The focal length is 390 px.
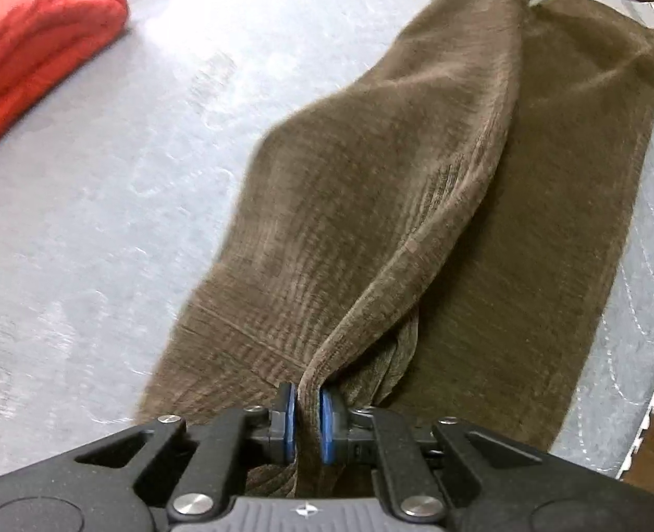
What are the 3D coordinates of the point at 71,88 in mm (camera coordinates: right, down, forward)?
(-513, -374, 598)

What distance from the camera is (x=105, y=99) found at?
0.52 metres

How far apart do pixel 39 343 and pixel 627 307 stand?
538mm

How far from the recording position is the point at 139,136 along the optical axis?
43.6 centimetres

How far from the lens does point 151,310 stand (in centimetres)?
30.3

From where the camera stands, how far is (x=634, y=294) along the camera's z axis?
0.782 ft

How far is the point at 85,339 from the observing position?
30.0cm

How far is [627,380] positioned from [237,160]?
15.67 inches

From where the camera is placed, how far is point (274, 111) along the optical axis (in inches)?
16.04

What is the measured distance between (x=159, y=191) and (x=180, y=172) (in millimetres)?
30

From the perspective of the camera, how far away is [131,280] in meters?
0.32

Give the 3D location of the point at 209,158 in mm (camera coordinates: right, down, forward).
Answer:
(-123, -115, 384)

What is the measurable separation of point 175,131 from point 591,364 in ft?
1.58

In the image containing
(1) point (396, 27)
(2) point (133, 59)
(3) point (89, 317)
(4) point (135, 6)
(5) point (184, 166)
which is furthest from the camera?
(4) point (135, 6)

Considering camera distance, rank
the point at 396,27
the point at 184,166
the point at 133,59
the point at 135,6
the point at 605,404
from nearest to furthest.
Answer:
the point at 605,404
the point at 184,166
the point at 396,27
the point at 133,59
the point at 135,6

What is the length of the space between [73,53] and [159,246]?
1.988ft

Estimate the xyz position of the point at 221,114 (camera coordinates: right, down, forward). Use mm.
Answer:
(-124, -182, 423)

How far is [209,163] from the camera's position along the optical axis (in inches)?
14.99

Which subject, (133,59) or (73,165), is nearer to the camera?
(73,165)

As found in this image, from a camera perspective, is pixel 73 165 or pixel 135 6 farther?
pixel 135 6

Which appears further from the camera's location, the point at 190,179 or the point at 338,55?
the point at 338,55

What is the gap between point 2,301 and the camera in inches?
13.74

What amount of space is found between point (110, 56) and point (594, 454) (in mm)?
964
